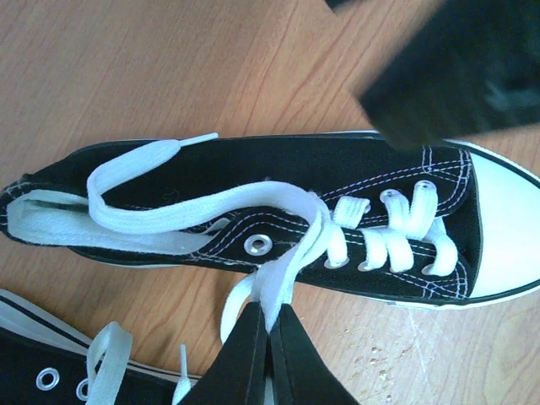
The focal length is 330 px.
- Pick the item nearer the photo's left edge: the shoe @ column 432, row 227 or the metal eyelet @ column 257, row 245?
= the metal eyelet
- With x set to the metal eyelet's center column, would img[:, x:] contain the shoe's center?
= yes
